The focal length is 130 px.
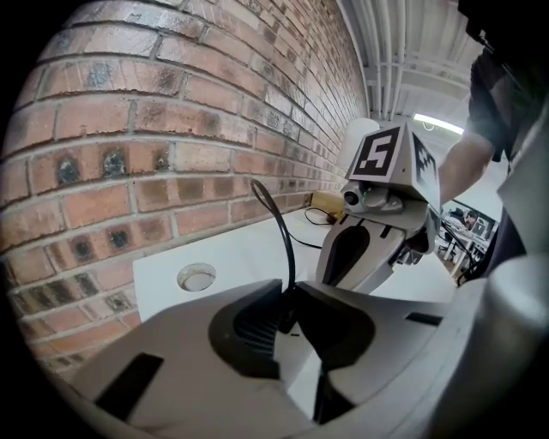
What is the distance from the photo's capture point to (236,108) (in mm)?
210

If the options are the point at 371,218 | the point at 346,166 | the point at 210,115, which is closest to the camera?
the point at 371,218

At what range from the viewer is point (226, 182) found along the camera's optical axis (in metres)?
0.257

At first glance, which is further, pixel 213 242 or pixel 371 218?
pixel 213 242

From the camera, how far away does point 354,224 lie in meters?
0.138

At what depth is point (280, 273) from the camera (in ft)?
0.666

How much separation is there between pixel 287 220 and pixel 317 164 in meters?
0.359

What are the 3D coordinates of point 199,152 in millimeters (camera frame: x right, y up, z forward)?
(-148, 110, 191)

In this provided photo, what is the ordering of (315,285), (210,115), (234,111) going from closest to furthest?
(315,285)
(210,115)
(234,111)

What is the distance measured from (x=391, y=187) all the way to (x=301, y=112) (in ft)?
1.424

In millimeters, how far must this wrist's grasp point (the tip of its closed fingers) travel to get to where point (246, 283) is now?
99

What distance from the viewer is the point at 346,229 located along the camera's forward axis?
5.62 inches

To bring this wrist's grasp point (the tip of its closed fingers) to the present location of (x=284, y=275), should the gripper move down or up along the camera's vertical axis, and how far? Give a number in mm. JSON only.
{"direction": "down", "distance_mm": 47}

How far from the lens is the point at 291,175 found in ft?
1.478

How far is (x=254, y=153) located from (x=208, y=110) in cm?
14.1

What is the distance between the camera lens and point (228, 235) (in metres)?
0.281

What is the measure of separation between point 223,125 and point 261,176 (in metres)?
0.156

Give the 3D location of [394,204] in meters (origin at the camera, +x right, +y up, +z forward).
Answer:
(0.098, 0.009, 0.094)

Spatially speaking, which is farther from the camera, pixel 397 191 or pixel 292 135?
pixel 292 135

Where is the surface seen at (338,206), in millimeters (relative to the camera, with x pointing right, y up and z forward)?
(256, 40, 578)

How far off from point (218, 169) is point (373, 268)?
0.931 ft

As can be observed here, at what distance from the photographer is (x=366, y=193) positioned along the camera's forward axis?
0.404 ft

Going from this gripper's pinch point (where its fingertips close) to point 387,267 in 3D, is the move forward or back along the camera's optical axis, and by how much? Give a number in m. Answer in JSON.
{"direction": "back", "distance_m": 0.021}

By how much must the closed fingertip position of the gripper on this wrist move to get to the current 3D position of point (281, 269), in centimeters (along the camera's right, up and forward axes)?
(-1.1, -4.2, 10.3)

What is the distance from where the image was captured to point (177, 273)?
6.01 inches

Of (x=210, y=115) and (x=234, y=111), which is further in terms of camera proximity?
(x=234, y=111)

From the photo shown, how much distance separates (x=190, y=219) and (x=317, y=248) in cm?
27.7
